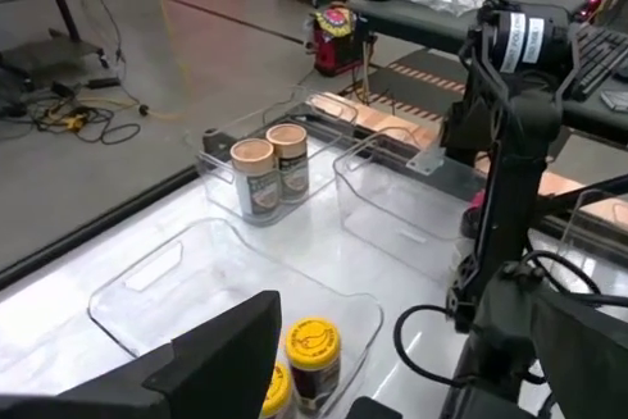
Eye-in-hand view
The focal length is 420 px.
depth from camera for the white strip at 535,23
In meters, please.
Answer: 0.357 m.
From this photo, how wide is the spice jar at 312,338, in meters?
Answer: 0.045 m.
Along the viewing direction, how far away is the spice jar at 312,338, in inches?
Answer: 14.5 in.
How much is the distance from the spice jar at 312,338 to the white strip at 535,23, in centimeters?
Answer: 33.7 cm.
